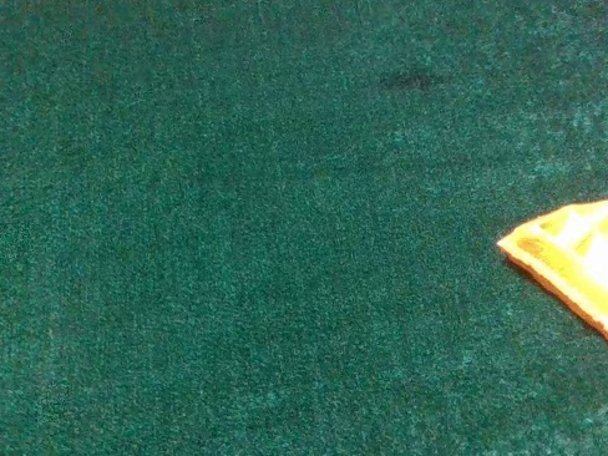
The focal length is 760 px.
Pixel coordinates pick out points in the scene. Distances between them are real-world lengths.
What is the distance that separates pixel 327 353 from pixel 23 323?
0.159m

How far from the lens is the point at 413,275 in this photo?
429 millimetres

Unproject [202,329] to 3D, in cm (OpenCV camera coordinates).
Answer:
(-5.4, 5.4, 39.7)

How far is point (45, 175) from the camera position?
441 millimetres

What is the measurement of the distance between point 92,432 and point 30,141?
0.188m

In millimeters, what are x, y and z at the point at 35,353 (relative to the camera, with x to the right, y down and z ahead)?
(-136, 64, 381)

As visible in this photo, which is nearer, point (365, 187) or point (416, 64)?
point (365, 187)

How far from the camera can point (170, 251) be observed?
422mm

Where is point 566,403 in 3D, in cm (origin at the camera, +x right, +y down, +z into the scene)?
(13.4, 9.0, 39.7)

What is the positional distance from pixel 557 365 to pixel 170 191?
9.26 inches

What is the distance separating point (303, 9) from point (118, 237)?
224mm

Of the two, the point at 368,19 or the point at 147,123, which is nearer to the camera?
the point at 147,123

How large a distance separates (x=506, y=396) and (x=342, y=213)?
0.136m

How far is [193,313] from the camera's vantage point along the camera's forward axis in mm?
402

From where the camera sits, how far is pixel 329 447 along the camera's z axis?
0.371m

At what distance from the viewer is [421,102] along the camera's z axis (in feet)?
1.647

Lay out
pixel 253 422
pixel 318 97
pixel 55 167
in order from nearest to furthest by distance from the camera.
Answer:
pixel 253 422 < pixel 55 167 < pixel 318 97

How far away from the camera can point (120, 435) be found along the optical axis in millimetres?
363

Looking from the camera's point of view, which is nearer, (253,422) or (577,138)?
(253,422)

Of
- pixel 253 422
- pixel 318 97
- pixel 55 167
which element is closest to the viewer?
pixel 253 422

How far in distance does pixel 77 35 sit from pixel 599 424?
39.4 cm

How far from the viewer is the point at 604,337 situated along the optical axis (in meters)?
0.419

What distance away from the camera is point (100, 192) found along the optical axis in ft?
1.439
